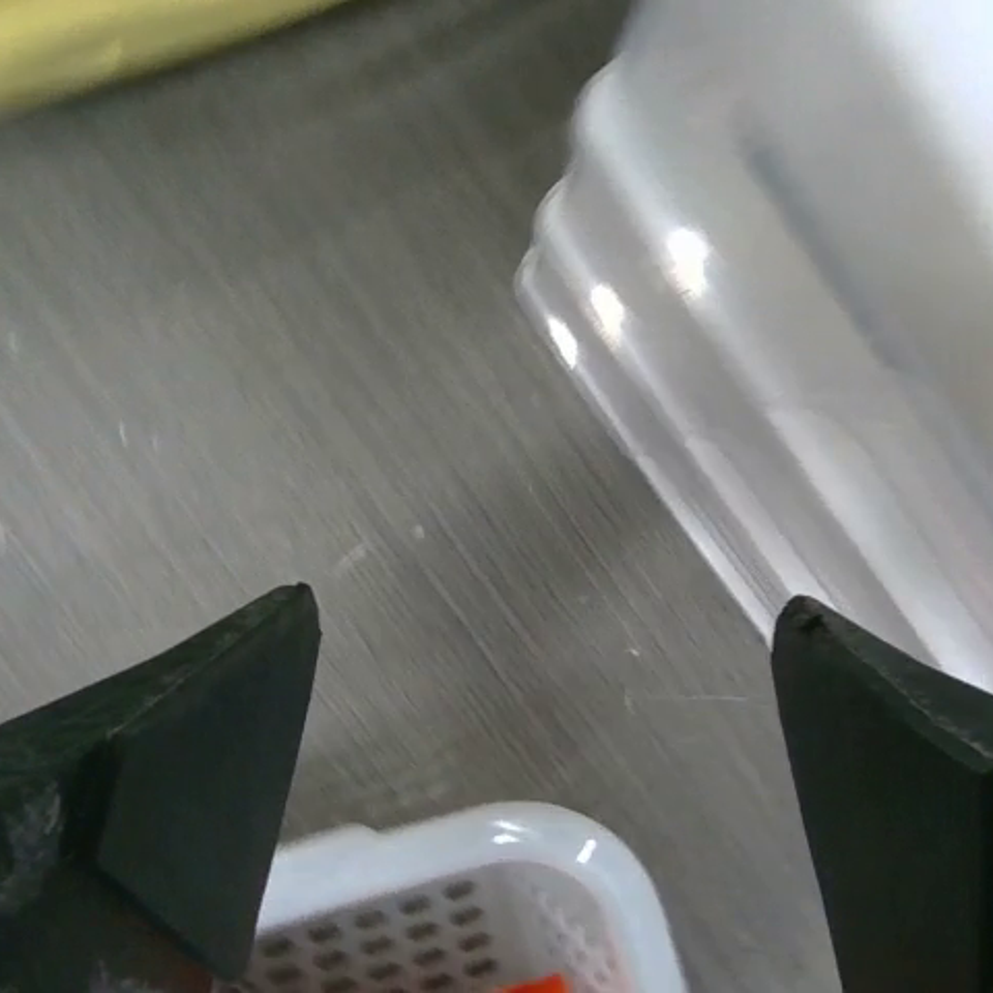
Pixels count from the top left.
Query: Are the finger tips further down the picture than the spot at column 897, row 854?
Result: no
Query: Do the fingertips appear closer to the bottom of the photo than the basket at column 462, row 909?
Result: no
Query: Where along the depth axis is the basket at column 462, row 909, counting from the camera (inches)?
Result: 11.7 in
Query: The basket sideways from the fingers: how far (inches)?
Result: 1.1 in to the left
